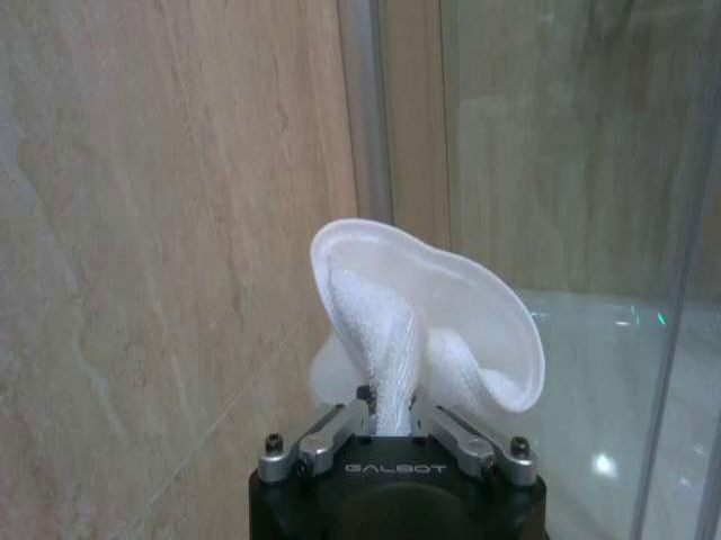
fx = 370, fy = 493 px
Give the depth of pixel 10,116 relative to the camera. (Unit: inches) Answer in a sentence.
Pixel 10,116 is at a depth of 7 in.
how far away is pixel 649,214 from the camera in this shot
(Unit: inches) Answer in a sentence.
The depth of pixel 649,214 is 16 in.
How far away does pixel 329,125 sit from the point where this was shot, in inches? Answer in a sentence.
The distance between the lens and pixel 329,125 is 17 in.
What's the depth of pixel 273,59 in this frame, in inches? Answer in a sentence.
The scene depth at pixel 273,59 is 13 in.
